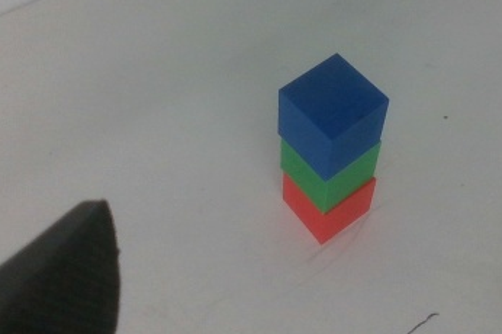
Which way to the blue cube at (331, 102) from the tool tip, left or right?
Right.
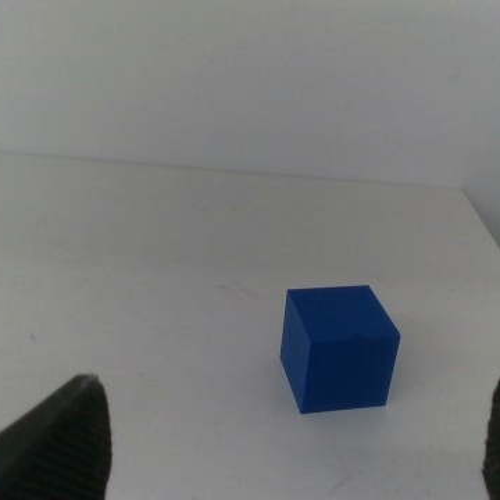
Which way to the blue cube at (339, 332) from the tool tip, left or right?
Right.
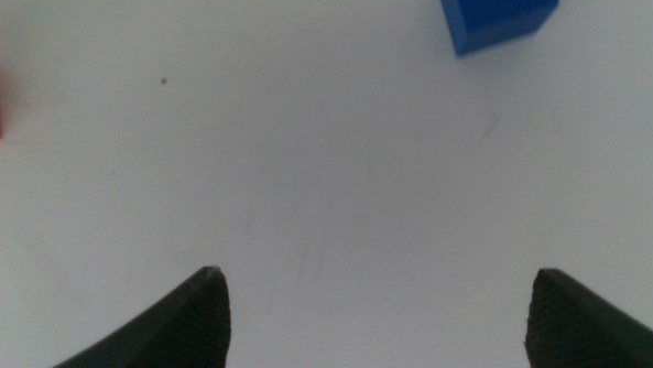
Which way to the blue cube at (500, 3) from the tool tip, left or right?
Right.
